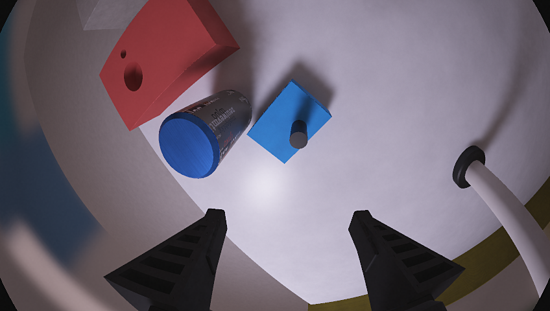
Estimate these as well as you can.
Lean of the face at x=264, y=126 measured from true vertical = 90°
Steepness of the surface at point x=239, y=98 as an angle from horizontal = 90°
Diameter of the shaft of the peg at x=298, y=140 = 2 cm
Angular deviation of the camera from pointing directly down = 29°
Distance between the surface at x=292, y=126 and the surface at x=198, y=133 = 11 cm
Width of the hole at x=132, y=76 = 4 cm
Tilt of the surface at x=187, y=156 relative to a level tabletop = 0°
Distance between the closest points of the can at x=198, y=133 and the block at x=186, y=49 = 3 cm
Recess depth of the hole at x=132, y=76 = 2 cm
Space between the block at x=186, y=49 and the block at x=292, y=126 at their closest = 8 cm
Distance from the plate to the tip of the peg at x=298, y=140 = 4 cm
